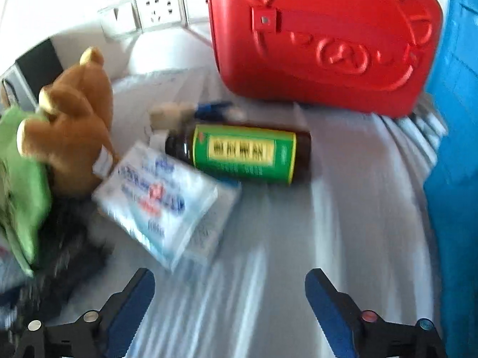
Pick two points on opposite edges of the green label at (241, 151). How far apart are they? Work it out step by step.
Real span ~ 7.8 cm
Opposite edges: (193, 145), (294, 158)
Apparent span = sqrt((294 - 193)**2 + (158 - 145)**2) = 102 px
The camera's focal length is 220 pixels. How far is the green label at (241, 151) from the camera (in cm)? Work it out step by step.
Depth = focal length * real span / apparent span = 220 * 7.8 / 102 = 16.8 cm
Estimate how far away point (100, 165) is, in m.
0.173
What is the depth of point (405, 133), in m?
0.225
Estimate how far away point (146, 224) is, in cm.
15.1
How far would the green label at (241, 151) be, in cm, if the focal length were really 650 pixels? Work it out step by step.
Depth = focal length * real span / apparent span = 650 * 7.8 / 102 = 49.7 cm
